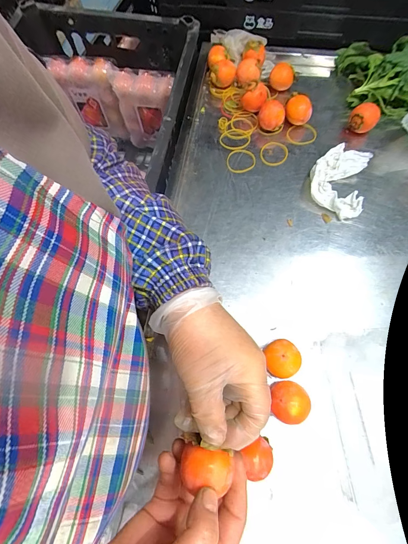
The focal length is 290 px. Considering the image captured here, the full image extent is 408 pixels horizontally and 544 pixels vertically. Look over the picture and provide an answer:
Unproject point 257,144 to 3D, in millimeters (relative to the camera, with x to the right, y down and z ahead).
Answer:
(92, -220, 496)

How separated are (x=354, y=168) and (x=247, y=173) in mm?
166

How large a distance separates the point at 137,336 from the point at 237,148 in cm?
38.9

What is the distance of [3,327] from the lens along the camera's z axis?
11.1 cm

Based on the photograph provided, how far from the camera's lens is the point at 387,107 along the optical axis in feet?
1.662

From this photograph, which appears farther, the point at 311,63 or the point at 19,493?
the point at 311,63

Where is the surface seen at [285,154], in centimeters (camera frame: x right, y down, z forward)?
(13.5, -19.5, 48.0)

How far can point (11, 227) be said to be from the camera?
0.375 feet

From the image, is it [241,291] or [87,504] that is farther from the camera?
[241,291]

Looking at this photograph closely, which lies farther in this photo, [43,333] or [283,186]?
[283,186]

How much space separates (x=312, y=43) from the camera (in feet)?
1.820

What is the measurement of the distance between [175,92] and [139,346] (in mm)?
398

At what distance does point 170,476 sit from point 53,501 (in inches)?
5.70

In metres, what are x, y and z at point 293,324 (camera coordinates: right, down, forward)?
(0.116, 0.069, 0.374)

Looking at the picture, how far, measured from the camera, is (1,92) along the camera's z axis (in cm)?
12.9

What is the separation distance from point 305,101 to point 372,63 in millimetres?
143

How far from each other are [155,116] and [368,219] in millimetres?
467

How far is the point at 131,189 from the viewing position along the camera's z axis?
28.3cm

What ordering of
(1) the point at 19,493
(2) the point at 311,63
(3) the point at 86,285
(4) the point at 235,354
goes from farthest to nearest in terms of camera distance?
(2) the point at 311,63
(4) the point at 235,354
(3) the point at 86,285
(1) the point at 19,493

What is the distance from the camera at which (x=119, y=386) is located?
20.0 cm

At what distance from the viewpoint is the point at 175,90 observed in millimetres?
439

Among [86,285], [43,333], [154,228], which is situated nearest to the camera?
[43,333]

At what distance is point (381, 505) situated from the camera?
12.25 inches
